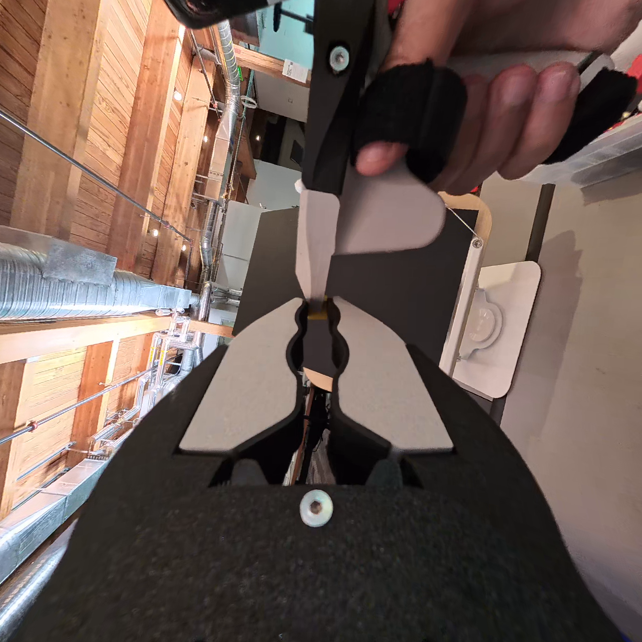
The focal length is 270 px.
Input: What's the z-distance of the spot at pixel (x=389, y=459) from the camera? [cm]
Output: 6.0
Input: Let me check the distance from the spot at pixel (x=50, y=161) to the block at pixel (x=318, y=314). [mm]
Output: 3487
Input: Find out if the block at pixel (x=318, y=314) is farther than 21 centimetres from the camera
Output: No
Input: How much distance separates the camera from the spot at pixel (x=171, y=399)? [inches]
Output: 2.9
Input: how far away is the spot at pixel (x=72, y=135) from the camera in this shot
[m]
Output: 2.343
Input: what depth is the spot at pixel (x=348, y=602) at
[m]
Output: 0.039
